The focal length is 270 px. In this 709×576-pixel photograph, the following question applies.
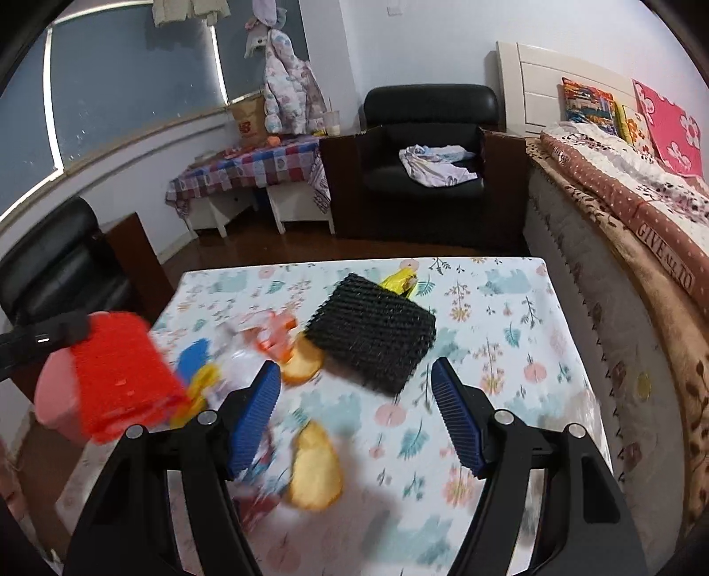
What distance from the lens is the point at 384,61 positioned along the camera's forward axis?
127.9 centimetres

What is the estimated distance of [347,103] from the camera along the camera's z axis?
1.467 meters

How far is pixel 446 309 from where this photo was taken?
0.881 ft

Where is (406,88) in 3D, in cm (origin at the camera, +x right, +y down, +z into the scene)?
(30.0, -121.6, 128.2)

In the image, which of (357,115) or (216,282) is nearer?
(216,282)

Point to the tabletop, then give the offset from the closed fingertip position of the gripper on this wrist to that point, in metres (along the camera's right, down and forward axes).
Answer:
(510, 319), offset (0.153, -0.009, 0.113)

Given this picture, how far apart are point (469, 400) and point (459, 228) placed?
1.171 m

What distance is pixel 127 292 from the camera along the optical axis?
0.828 meters

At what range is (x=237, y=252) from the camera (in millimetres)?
1553

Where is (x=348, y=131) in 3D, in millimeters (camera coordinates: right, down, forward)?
(-35, -805, 1200)

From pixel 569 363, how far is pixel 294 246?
4.719ft

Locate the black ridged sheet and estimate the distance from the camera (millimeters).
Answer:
(372, 332), 222 millimeters

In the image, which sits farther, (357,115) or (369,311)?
(357,115)

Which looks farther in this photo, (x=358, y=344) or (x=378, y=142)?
(x=378, y=142)

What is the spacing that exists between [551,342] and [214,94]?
2711 mm

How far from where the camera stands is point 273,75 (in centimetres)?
116.7

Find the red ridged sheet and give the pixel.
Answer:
(122,377)

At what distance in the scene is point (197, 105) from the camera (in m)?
1.571

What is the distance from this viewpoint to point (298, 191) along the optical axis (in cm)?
139.7

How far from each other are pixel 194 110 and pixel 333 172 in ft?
5.137
